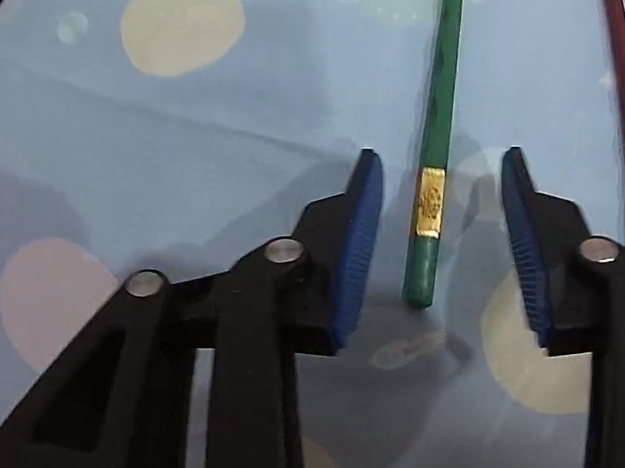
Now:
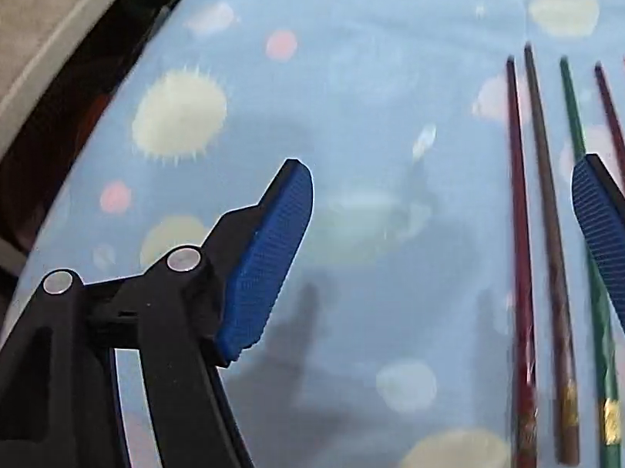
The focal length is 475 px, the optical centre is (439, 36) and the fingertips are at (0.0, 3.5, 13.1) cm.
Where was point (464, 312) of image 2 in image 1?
[560, 86]
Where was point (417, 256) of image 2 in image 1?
[500, 15]
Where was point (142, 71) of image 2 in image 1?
out of view
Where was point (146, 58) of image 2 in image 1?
out of view
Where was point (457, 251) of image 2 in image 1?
[546, 16]
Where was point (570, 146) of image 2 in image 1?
out of view
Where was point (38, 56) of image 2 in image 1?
out of view
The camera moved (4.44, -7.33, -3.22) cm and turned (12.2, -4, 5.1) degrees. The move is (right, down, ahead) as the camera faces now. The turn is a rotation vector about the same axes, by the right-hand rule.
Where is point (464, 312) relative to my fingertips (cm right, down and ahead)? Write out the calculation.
Match in image 1: (560, 86)
Lens distortion: large, but it has little effect on this depth
With the camera's turn undone = (560, 86) rotated by (-12.2, 4, -5.1) degrees = (611, 181)
Disparity in x = 611 - 464 = 147 px
Pixels from centre = 611 - 439 = 172 px
Depth = (focal length * move right - pixels from centre * move ahead) / disparity = (475 * 4.44 - 172 * (-3.22)) / 147 = (2109 - (-553.84)) / 147 = 2662.84 / 147 = 18.1 cm
Right of the camera ≈ 1.1 cm
Down from the camera ≈ 12.0 cm
From the fingertips = (right, down, depth) - fingertips = (1.1, 12.0, 18.1) - (0.0, 3.5, 13.1) = (1.1, 8.5, 5.0) cm
Between the fingers? no
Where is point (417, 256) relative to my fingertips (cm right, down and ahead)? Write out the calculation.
Match in image 1: (500, 15)
Lens distortion: too large to triangulate
Depth by eye ≈ 19.9 cm
Right of the camera ≈ -1.0 cm
Down from the camera ≈ 10.0 cm
From the fingertips = (right, down, depth) - fingertips = (-1.0, 10.0, 19.9) - (0.0, 3.5, 13.1) = (-1.0, 6.5, 6.8) cm
Between the fingers? no
